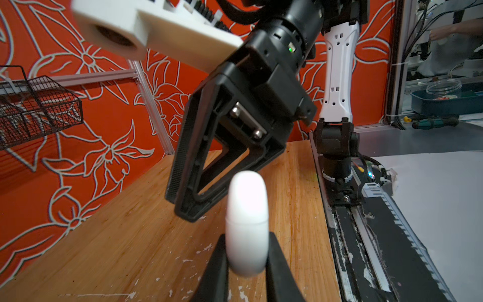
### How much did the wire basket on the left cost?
I can't tell what the basket cost just from seeing it.

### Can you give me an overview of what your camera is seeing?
I'm looking across a wooden tabletop with a robot arm reaching over it, and a white-tipped finger of my own gripper sticks up at the bottom of the view. Behind the table is a backdrop with a floral line pattern, and a wire basket is at the left. On the right there's a dark rail beside a pale surface, with a few tools and containers further back.

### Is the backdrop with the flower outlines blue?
No, it's orange-red.

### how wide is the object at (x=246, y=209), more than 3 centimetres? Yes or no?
no

